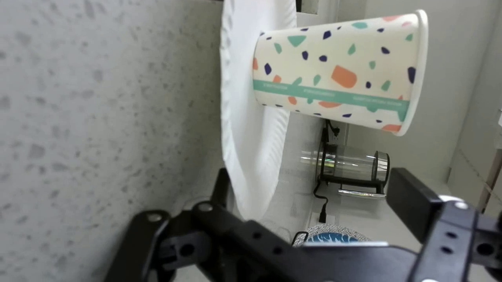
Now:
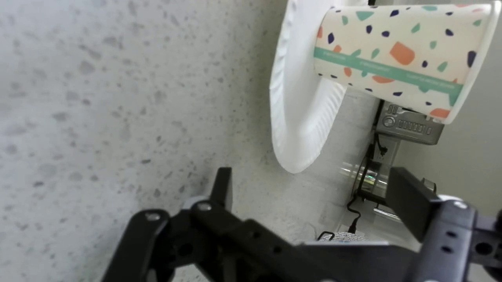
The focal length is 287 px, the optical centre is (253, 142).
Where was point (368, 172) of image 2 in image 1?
[326, 156]
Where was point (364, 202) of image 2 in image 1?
[328, 185]
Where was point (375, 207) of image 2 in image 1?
[340, 188]
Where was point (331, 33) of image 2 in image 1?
[267, 64]
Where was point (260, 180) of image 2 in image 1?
hidden
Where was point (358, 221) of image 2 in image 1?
[327, 206]
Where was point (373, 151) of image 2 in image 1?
[327, 134]
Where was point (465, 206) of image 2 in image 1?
on the gripper
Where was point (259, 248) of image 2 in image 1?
on the gripper
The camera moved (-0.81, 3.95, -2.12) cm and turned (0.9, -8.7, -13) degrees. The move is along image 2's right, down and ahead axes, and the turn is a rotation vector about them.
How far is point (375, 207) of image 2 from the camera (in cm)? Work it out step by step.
In image 1: (340, 188)
Lens distortion: small
Without the rotation = (340, 188) rotated by (-0.9, 8.7, 13) degrees = (376, 220)
Disparity in y = 220 - 207 = 13 px
Pixels from centre = 220 - 142 = 78 px
Depth = (focal length · move down - pixels from centre · move ahead) / disparity = (287 · 3.95 - 78 · (-2.12)) / 13 = (1133.65 - (-165.36)) / 13 = 1299.01 / 13 = 99.9 cm
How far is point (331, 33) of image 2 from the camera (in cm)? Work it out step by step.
In image 1: (267, 64)
Lens distortion: small
Without the rotation = (267, 64) rotated by (-0.9, 8.7, 13) degrees = (328, 77)
Disparity in y = 77 - 33 = 44 px
Pixels from centre = 77 - 142 = -65 px
Depth = (focal length · move down - pixels from centre · move ahead) / disparity = (287 · 3.95 - (-65) · (-2.12)) / 44 = (1133.65 - 137.8) / 44 = 995.85 / 44 = 22.6 cm
